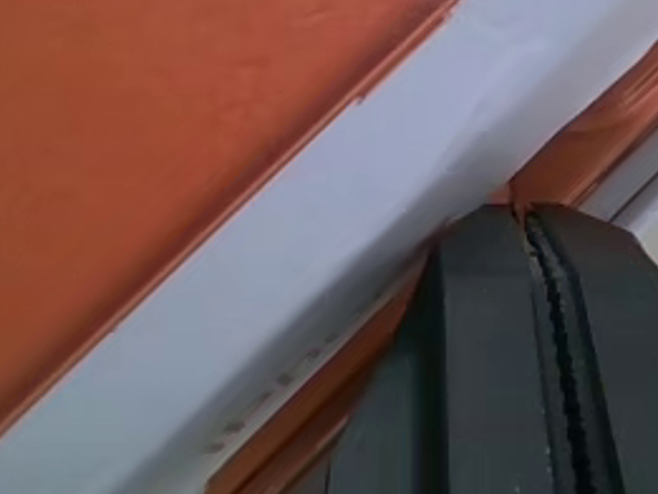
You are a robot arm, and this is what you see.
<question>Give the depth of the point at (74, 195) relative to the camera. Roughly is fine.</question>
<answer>about 85 millimetres</answer>
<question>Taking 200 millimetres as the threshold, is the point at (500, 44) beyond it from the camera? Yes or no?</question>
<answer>no</answer>
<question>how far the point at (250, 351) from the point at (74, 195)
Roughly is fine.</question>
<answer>about 20 millimetres</answer>
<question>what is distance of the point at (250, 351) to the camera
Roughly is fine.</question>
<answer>about 80 millimetres</answer>
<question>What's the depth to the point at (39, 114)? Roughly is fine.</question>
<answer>about 87 millimetres</answer>
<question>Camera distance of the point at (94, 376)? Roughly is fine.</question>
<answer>about 80 millimetres</answer>
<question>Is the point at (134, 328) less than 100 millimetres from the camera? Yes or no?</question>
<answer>yes</answer>
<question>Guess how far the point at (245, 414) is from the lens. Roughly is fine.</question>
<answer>about 88 millimetres</answer>
